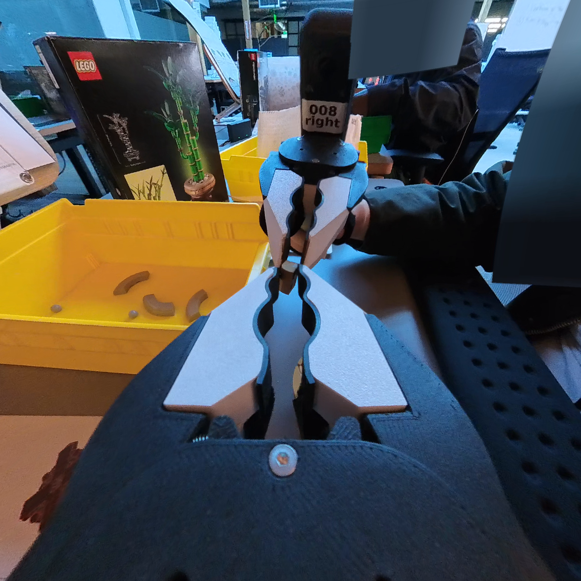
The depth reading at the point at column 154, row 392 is 68 millimetres.
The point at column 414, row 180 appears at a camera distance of 978 millimetres.
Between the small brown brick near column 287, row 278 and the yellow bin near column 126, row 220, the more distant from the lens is the yellow bin.
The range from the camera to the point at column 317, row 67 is 183 millimetres.
